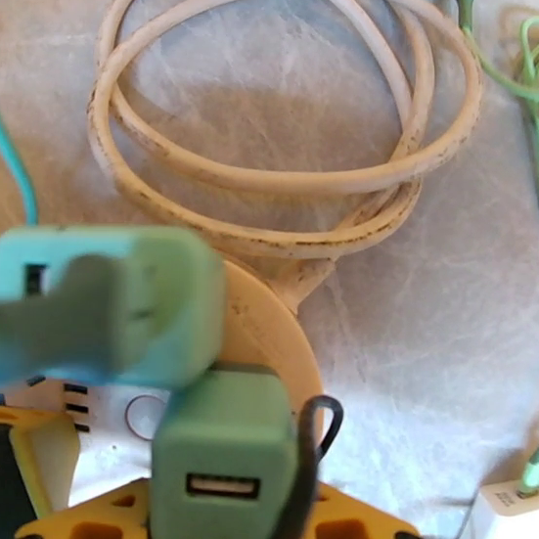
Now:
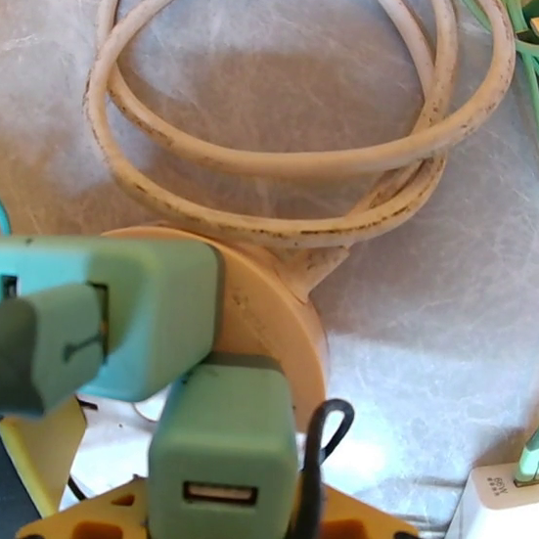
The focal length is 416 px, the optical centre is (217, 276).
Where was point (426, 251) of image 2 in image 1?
[456, 291]
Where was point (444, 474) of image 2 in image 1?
[456, 494]
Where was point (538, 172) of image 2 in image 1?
out of view
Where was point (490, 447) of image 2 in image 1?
[495, 467]
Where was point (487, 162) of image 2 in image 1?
[506, 217]
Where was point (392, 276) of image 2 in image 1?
[428, 311]
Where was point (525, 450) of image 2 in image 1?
[529, 465]
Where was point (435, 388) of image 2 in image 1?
[455, 414]
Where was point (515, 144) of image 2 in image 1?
[527, 202]
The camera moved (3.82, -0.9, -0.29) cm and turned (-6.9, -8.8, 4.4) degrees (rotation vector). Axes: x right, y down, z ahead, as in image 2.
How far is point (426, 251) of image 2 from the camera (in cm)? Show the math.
Match in image 1: (456, 291)
Lens distortion: too large to triangulate
Estimated depth: about 11.6 cm
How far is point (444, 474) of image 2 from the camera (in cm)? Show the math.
Match in image 1: (456, 494)
Lens distortion: too large to triangulate
Estimated depth: about 12.6 cm
